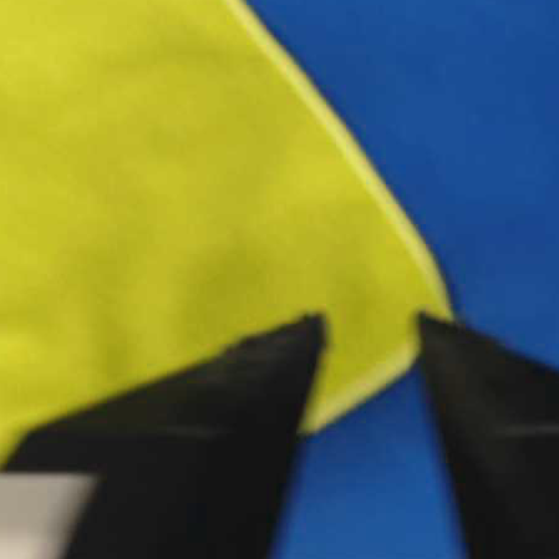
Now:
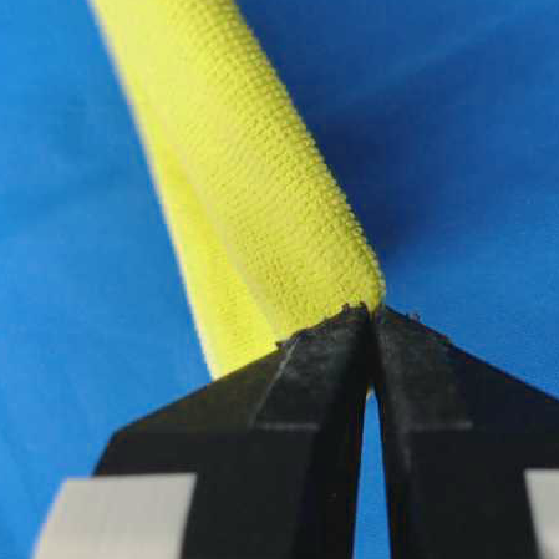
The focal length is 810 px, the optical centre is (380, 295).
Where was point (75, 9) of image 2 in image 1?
out of view
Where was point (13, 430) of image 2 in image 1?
out of view
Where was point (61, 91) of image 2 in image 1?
out of view
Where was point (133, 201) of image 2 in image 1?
out of view
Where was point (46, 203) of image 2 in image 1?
out of view
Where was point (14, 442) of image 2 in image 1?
out of view
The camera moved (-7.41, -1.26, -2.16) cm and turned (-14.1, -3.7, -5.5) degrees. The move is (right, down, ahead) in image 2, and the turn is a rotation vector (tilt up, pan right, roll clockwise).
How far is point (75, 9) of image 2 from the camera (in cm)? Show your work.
Same point in image 1: out of view, so can't triangulate
Depth by eye ~ 29.4 cm
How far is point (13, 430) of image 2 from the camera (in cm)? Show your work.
Same point in image 1: out of view, so can't triangulate
Depth by eye ~ 28.8 cm
